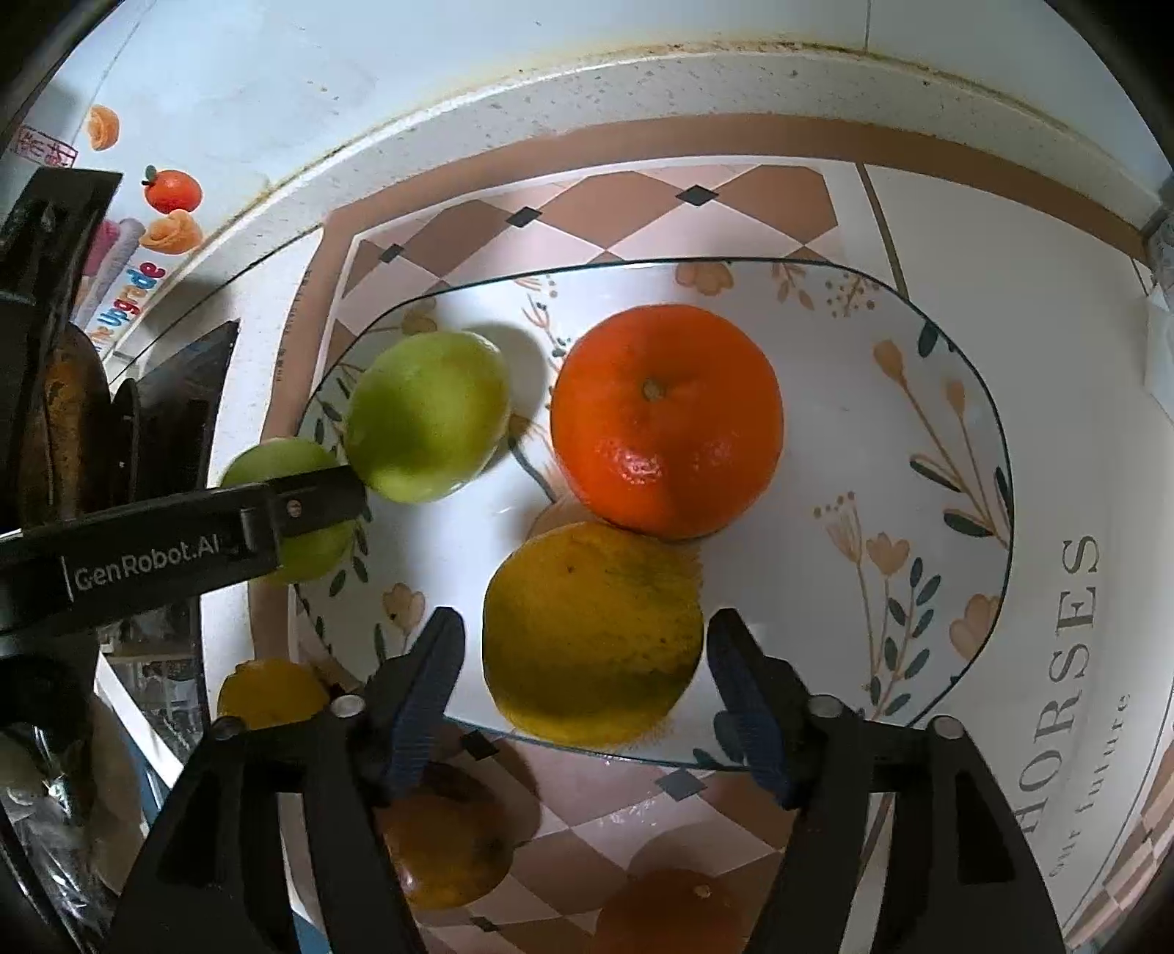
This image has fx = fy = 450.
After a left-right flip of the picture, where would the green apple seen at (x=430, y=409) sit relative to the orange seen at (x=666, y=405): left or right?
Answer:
Right
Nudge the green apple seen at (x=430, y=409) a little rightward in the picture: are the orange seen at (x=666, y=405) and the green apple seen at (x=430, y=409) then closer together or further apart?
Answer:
Closer together
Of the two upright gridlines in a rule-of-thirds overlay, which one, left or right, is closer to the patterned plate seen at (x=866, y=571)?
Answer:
Right
